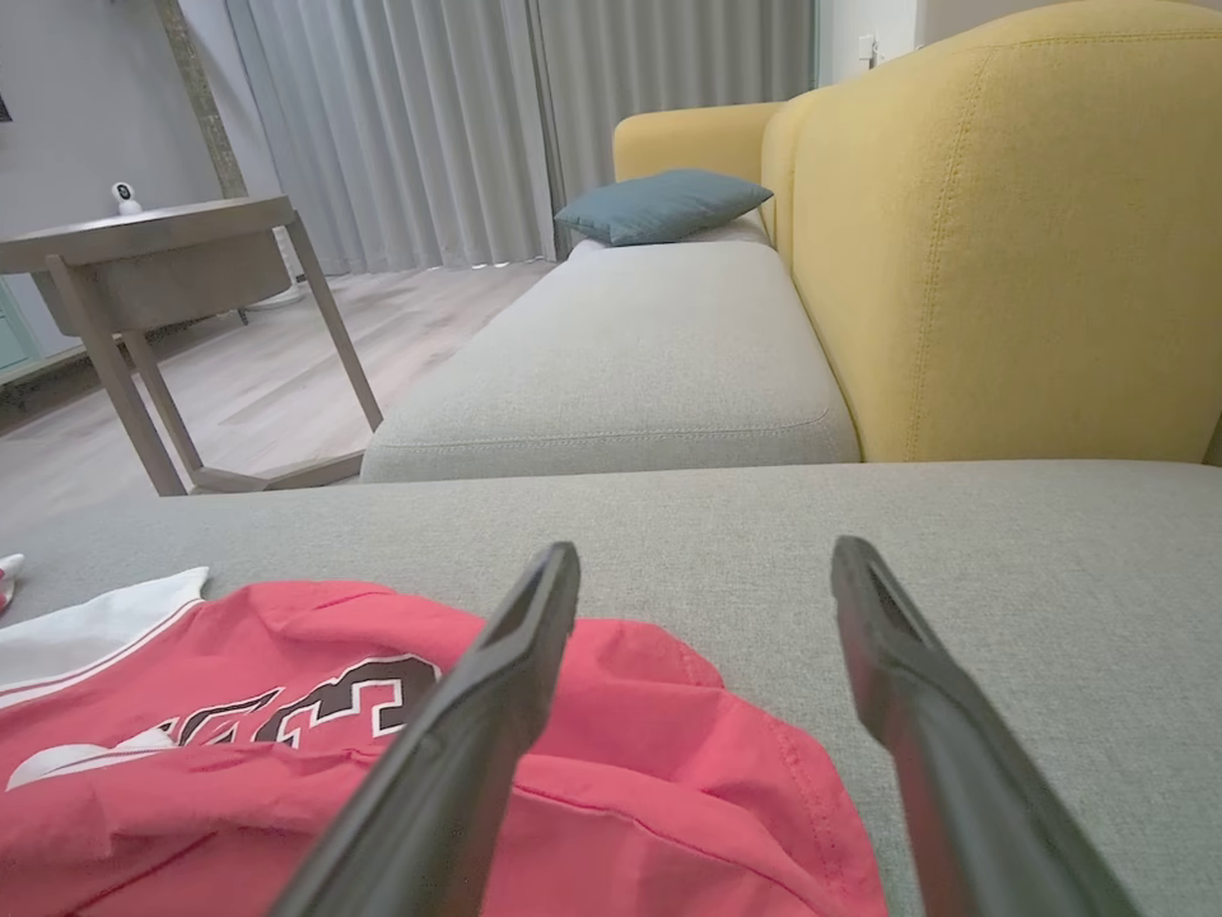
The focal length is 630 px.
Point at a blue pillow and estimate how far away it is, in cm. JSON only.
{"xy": [640, 212], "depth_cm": 161.0}
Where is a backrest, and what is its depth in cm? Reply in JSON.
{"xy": [1036, 199], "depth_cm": 47.5}
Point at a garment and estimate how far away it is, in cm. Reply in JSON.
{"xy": [205, 727], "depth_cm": 27.9}
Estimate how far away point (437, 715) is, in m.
0.073
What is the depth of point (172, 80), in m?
2.797
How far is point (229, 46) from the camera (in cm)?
310.9
